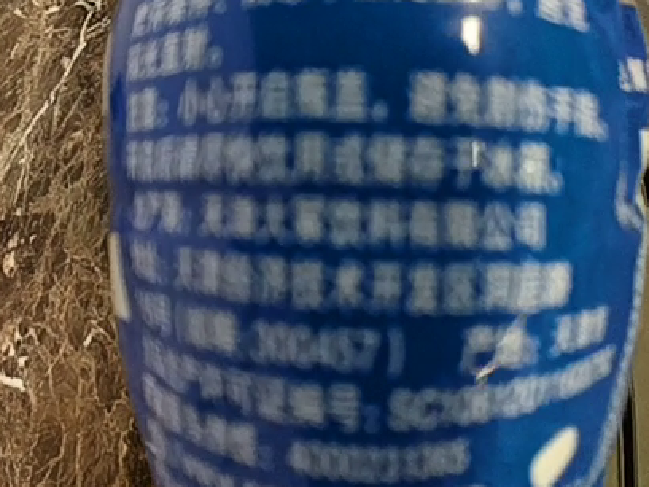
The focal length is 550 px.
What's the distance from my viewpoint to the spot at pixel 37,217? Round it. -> Roughly 31 cm from the viewpoint.
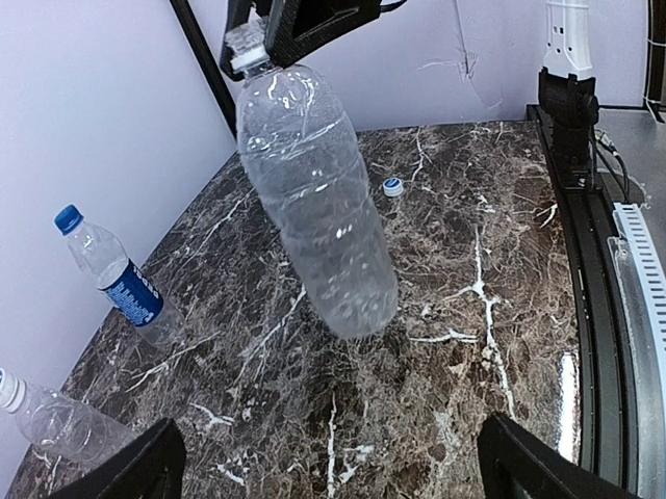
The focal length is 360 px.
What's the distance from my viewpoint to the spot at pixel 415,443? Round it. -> Roughly 28 cm from the viewpoint.
